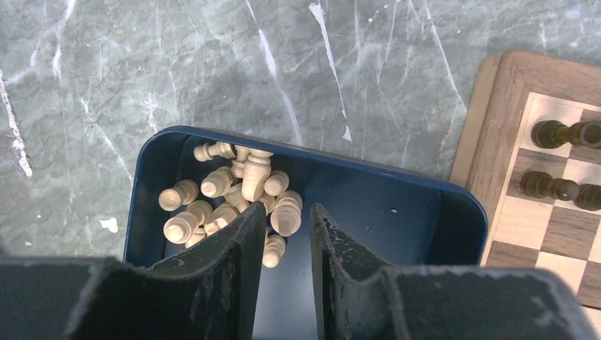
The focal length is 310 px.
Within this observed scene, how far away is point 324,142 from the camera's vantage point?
20.9cm

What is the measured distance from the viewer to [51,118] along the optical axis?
21.0 centimetres

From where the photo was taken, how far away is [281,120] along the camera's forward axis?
0.682 ft

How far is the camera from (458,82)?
20.3 centimetres

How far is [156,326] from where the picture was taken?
1.80 inches

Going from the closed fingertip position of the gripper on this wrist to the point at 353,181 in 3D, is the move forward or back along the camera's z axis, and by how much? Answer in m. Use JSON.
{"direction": "forward", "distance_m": 0.060}

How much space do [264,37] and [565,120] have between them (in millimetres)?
192

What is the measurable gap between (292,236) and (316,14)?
0.150 m

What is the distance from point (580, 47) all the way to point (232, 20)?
9.04 inches

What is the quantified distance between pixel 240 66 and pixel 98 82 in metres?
0.098

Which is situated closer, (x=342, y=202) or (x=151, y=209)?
(x=151, y=209)

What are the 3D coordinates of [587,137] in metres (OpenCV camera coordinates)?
(0.145, -0.017, 0.152)

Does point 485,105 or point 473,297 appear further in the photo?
point 485,105

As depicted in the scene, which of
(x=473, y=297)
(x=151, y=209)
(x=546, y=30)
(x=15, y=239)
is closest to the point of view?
(x=473, y=297)

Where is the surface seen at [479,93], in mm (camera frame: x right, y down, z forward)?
(115, -50, 195)

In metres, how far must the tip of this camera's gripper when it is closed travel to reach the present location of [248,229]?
0.045

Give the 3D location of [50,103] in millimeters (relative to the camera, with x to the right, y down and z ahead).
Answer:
(-172, -47, 209)

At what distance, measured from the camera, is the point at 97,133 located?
21.1 cm

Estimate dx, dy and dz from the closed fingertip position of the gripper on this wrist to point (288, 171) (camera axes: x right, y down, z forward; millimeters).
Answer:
(-2, -18, 60)

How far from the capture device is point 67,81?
207 mm

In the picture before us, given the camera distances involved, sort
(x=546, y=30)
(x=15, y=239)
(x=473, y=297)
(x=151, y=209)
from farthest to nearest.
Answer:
(x=15, y=239) > (x=546, y=30) > (x=151, y=209) > (x=473, y=297)

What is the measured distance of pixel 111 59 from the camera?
8.06 inches

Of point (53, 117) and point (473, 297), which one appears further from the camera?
point (53, 117)

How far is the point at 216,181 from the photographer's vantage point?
0.573ft

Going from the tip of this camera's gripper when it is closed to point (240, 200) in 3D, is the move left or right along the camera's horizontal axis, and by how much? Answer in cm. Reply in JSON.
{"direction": "left", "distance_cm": 3.2}

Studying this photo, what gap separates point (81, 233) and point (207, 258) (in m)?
0.195

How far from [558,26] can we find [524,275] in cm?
24.2
